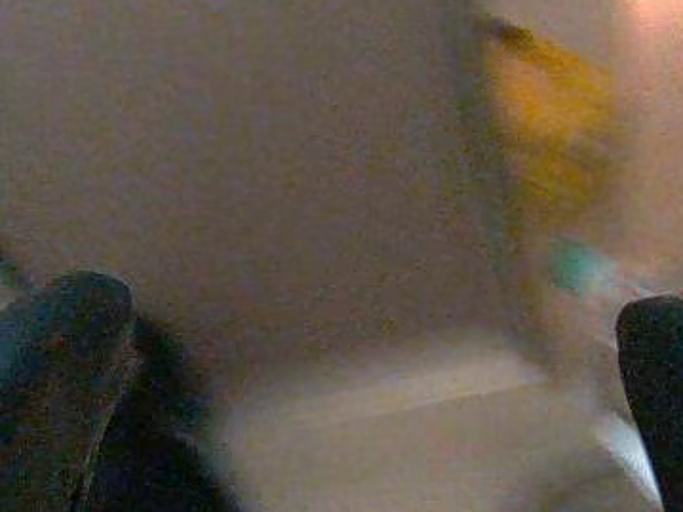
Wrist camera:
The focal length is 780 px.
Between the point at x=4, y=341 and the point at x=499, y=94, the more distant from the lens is the point at x=499, y=94.
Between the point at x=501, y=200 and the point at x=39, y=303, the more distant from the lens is the point at x=501, y=200.
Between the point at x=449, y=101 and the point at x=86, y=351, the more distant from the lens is the point at x=449, y=101.
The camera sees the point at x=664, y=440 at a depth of 3.6in.
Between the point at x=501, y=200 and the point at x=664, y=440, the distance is 35.0in.
